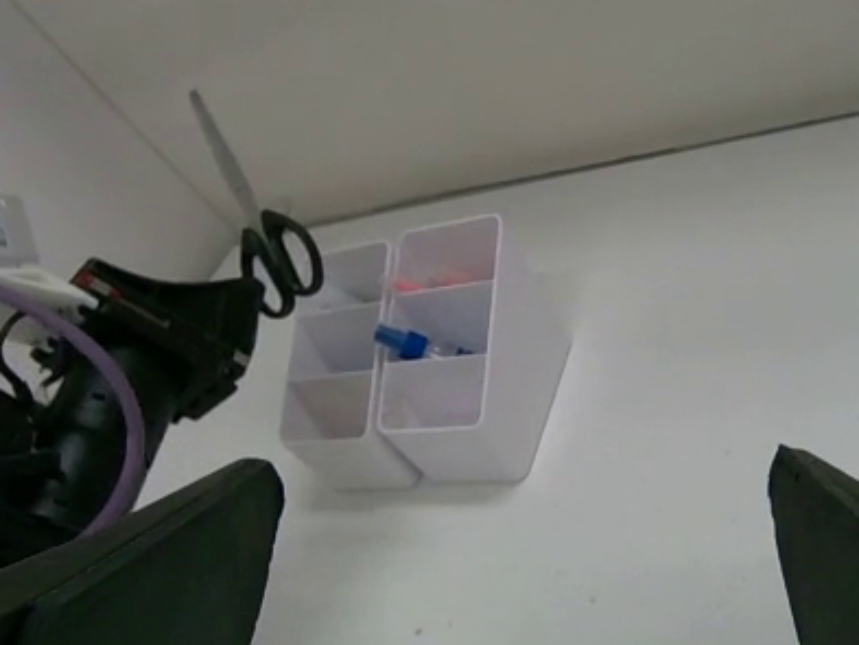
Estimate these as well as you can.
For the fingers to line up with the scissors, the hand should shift 16.8 centimetres left.
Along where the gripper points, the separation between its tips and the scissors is 30.9 centimetres.
